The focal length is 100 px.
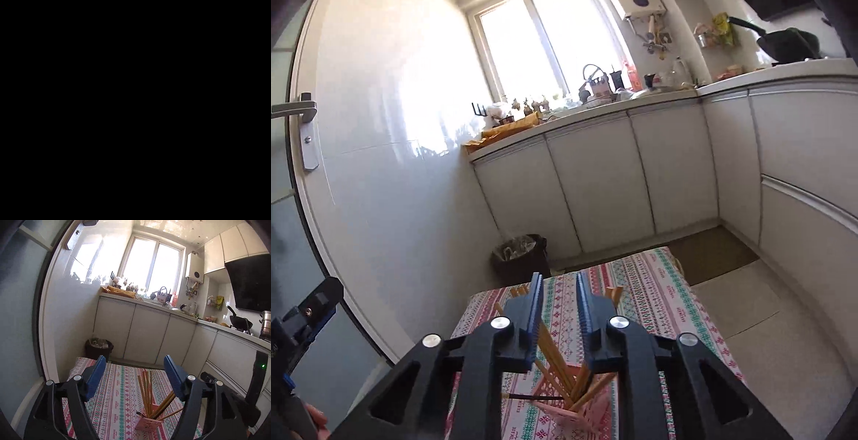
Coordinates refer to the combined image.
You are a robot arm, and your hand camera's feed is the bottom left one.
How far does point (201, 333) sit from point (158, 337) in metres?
0.510

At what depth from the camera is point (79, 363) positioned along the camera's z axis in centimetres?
51.0

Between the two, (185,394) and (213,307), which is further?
(213,307)

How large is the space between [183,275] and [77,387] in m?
1.939

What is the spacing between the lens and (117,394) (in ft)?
1.305

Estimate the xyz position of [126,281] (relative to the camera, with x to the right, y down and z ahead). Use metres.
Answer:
(-0.136, -0.763, 1.488)

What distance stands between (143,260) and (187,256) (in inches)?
33.37

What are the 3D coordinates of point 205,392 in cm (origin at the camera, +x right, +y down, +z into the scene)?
(6.4, 5.6, 6.7)

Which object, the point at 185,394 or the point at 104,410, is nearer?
the point at 185,394

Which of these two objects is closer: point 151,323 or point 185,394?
point 185,394

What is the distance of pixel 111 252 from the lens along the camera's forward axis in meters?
0.856

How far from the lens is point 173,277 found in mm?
1611

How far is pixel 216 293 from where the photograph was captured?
4.174 feet

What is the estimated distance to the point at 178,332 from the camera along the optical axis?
3.754ft

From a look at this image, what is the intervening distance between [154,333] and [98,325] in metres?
0.609

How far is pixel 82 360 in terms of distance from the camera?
0.554 metres

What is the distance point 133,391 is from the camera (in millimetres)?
440
